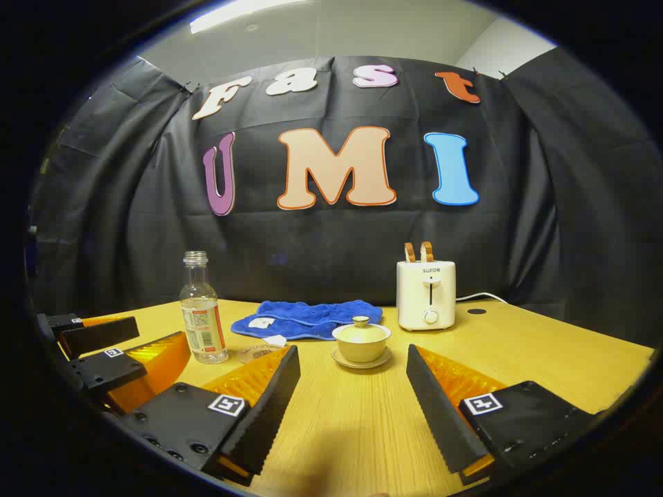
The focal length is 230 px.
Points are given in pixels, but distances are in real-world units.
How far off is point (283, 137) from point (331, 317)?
2.211 feet

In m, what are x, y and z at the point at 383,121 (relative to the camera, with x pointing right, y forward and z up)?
(0.171, 0.646, 0.519)

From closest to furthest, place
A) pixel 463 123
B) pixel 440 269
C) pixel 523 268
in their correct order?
pixel 440 269 < pixel 523 268 < pixel 463 123

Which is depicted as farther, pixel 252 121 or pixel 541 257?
pixel 252 121

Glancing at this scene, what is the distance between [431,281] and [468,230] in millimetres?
339

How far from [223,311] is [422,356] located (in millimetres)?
669

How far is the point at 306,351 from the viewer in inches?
14.44

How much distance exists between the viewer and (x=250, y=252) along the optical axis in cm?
72.9

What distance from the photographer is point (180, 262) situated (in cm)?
76.9

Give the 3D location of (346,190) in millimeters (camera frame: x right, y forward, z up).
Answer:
(44, 662, 207)

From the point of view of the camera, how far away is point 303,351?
14.37 inches

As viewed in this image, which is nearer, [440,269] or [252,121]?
[440,269]

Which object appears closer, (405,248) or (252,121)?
(405,248)

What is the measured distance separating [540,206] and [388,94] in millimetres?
755

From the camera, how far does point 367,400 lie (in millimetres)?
206

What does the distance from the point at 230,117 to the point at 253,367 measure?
3.365 feet

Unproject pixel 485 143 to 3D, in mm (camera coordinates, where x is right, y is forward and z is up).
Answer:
(561, 587, 459)

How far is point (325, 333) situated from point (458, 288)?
19.01 inches

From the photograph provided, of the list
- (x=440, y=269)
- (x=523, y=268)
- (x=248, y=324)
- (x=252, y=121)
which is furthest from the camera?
(x=252, y=121)

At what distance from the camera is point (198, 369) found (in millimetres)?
255

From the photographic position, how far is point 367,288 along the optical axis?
2.288 feet

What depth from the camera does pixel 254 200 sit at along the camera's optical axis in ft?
2.30

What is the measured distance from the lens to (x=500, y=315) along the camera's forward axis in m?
0.44
